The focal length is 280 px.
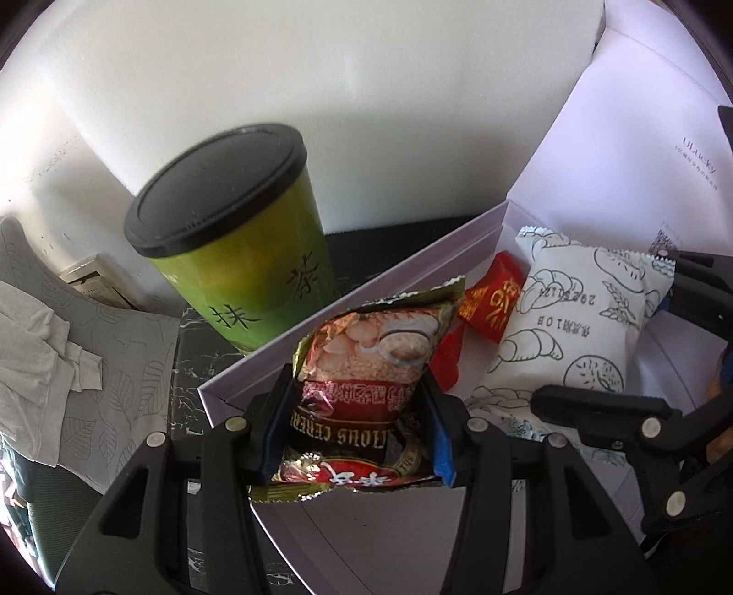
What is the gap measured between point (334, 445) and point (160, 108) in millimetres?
162

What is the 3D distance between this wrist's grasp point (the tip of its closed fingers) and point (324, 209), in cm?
11.9

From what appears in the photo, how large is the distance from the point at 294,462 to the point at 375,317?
5.6 centimetres

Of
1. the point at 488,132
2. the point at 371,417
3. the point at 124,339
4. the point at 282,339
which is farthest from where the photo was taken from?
the point at 124,339

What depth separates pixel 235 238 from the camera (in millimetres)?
84

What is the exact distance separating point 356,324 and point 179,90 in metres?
0.135

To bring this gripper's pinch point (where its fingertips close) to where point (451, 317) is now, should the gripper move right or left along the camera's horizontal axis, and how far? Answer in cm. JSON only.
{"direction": "right", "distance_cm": 3.6}

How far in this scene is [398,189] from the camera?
0.627 ft

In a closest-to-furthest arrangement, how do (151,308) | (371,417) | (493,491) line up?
(493,491), (371,417), (151,308)

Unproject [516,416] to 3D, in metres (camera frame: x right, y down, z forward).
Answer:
(0.059, 0.046, 0.086)

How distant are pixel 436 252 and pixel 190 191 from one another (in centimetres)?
12.6

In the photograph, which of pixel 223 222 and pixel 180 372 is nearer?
pixel 223 222

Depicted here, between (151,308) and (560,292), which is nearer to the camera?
(560,292)

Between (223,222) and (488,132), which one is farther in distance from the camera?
(488,132)

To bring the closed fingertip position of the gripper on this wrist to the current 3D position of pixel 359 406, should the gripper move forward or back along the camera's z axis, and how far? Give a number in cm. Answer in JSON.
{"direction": "back", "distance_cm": 5.6}

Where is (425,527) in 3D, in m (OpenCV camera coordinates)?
(0.037, 0.127, 0.111)

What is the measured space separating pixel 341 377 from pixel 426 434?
0.036 m

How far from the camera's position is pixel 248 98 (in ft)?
0.348

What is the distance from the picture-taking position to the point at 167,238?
0.076 m

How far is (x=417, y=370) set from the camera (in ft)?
0.284

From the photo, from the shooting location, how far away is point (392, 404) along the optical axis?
77 mm

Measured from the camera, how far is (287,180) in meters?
0.088

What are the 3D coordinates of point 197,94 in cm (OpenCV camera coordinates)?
(-7.7, -9.5, 9.3)

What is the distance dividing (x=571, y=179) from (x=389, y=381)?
0.171 m

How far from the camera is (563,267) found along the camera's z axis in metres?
0.084

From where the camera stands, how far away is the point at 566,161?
0.132m

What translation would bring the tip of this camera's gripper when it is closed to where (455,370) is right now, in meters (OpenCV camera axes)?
(0.057, 0.010, 0.023)
